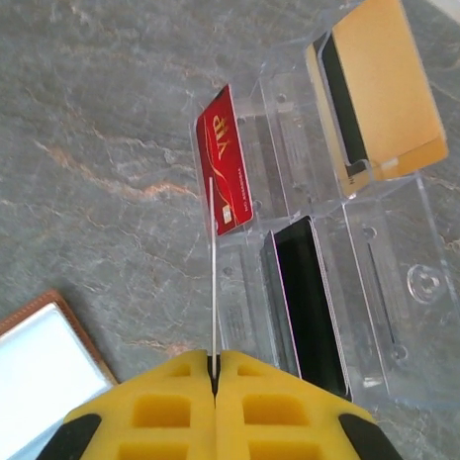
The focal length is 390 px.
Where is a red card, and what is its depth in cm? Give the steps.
Pixel: (217, 129)
Edges: (211, 103), (234, 228)
Apparent span = √((234 − 211)² + (228 − 103)²) = 127 px
Actual span ≈ 8.7 cm
Depth = focal length × actual span / apparent span = 390 × 8.7 / 127 = 26.7 cm
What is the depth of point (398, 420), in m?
0.244
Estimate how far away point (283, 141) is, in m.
0.290
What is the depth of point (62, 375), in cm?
23.7
